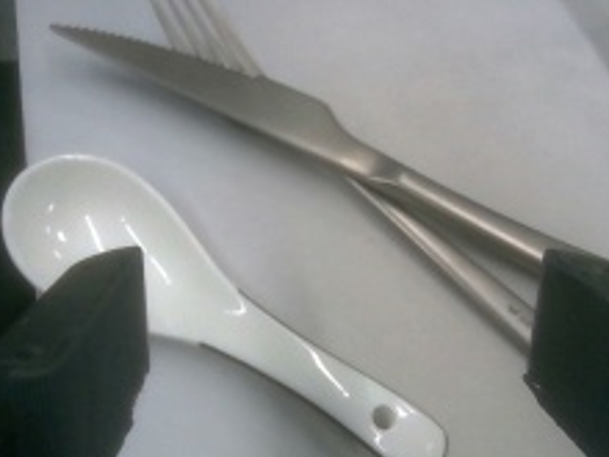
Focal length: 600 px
Q1. depth from camera for the spot at pixel <516, 76>
A1. 0.230 m

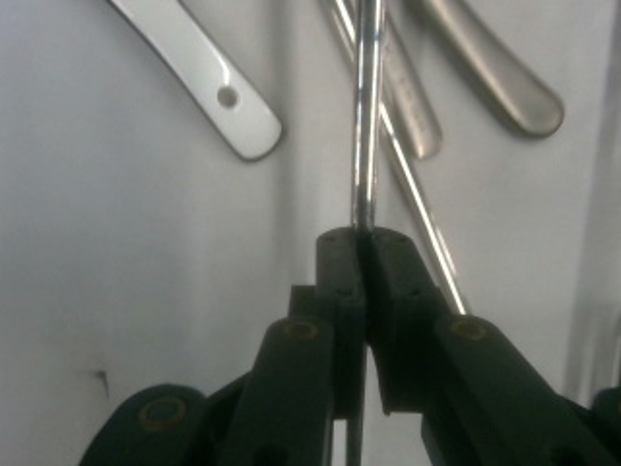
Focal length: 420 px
Q2. depth from camera for the spot at pixel <437, 162>
A2. 0.144 m

